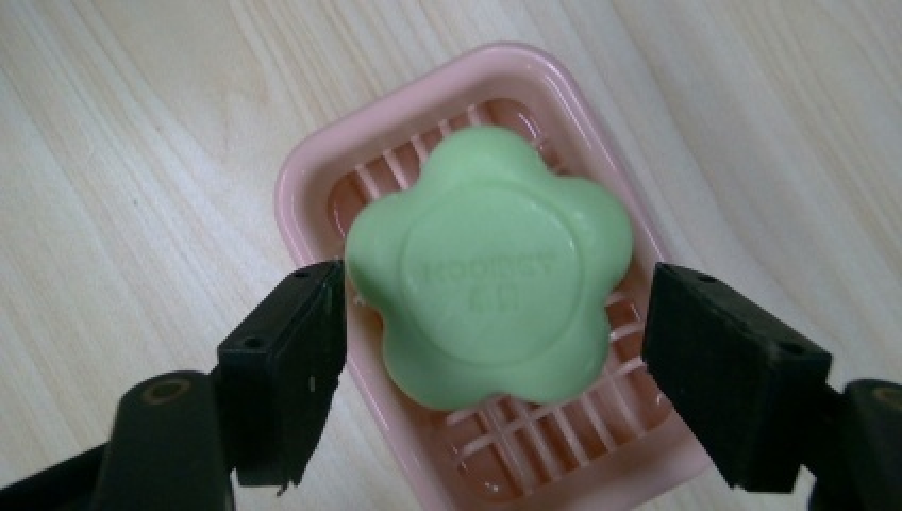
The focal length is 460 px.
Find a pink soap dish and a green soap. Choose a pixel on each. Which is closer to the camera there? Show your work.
Pink soap dish: pixel (590, 452), depth ≈ 12.9 cm
Green soap: pixel (490, 252), depth ≈ 9.6 cm
Comparison: 9.6 < 12.9
Closer to the camera: green soap
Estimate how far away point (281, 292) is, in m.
0.08
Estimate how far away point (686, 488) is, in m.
0.15
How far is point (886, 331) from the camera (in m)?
0.14
